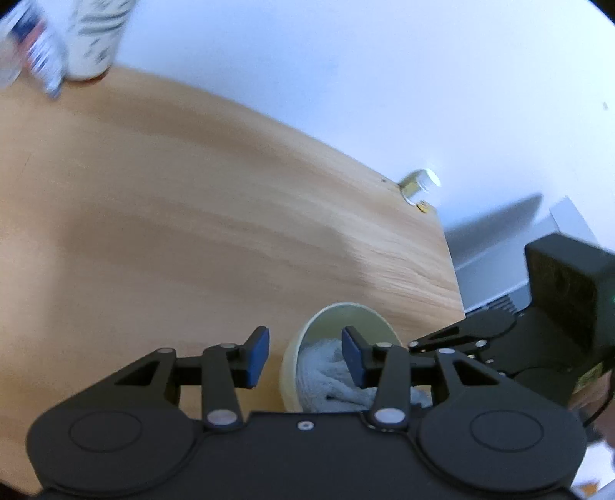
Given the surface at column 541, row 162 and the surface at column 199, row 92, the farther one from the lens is the surface at column 541, row 162.
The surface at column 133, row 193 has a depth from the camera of 0.24 m.
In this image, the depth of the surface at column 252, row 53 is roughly 0.31 m.
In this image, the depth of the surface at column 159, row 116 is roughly 0.29 m.
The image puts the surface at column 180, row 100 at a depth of 0.32 m.
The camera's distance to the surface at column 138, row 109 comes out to 0.28 m.
